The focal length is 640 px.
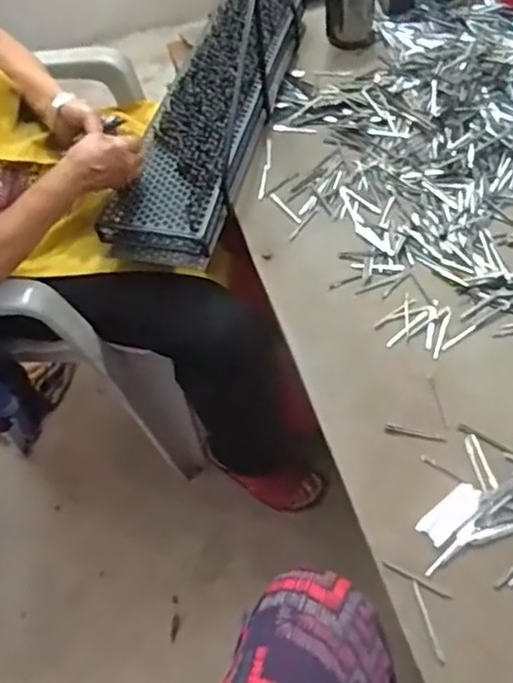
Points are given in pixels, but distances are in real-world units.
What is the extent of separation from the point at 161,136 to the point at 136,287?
0.219 metres

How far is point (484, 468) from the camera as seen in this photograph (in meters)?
0.658

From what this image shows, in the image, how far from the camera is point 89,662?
1136 millimetres

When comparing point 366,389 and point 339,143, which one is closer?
point 366,389

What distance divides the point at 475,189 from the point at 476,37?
38.0 centimetres

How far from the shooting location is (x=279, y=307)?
2.605 feet

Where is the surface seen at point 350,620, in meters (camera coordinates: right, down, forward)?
(0.084, 0.243, 0.581)

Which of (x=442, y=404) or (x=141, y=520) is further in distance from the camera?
(x=141, y=520)

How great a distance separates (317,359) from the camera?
29.38 inches

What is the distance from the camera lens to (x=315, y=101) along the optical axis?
102.9 cm

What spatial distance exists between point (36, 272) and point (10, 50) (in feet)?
1.195

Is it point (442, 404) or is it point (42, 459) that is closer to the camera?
point (442, 404)

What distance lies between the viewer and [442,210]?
85.9cm

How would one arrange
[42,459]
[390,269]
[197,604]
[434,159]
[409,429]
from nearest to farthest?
1. [409,429]
2. [390,269]
3. [434,159]
4. [197,604]
5. [42,459]

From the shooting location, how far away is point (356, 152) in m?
0.945

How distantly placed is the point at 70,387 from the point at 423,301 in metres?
0.907

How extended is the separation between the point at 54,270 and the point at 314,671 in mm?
588

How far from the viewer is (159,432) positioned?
1.160 meters

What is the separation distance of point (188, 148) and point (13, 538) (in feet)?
2.673

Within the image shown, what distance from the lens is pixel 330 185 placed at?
908 millimetres

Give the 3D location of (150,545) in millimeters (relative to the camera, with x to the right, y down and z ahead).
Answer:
(-189, 364, 1211)

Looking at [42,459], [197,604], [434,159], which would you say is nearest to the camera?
[434,159]

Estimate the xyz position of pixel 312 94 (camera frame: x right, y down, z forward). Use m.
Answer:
(0.095, -0.421, 1.051)
